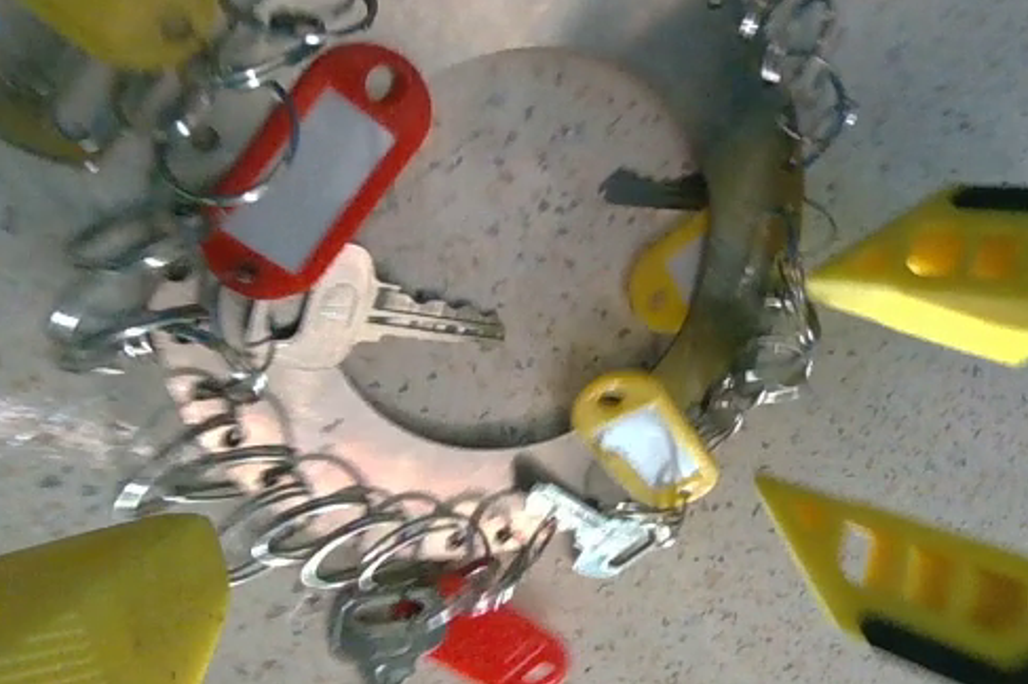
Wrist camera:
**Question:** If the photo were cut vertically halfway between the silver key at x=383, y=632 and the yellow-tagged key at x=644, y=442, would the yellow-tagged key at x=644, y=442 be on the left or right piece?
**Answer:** Right

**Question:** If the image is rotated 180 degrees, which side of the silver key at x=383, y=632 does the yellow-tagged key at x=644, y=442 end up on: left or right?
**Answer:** Left

